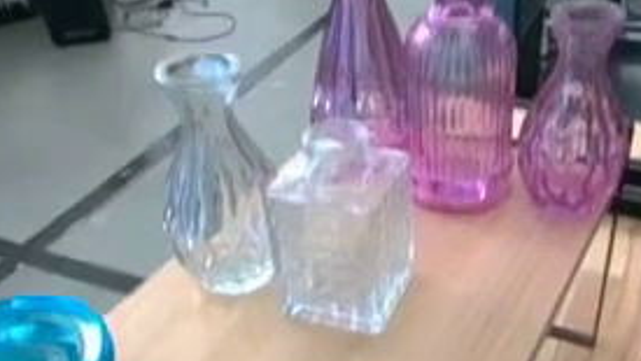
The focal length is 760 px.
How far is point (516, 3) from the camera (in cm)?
171.9
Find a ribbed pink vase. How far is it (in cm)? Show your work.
Pixel: (458, 43)
Opposite edges: (409, 87), (513, 87)
Size in pixels = 513 - 409 = 104 px
Real size ≈ 5.5 cm
Distance = focal length * real size / size in pixels = 760 * 5.5 / 104 = 40.2 cm
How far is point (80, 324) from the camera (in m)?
0.170
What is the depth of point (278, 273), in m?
0.344
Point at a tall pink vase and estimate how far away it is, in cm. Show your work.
Pixel: (576, 126)
Opposite edges: (560, 212), (605, 0)
Size in pixels = sqrt((605 - 560)^2 + (212 - 0)^2) = 217 px
Real size ≈ 11.1 cm
Distance = focal length * real size / size in pixels = 760 * 11.1 / 217 = 38.9 cm
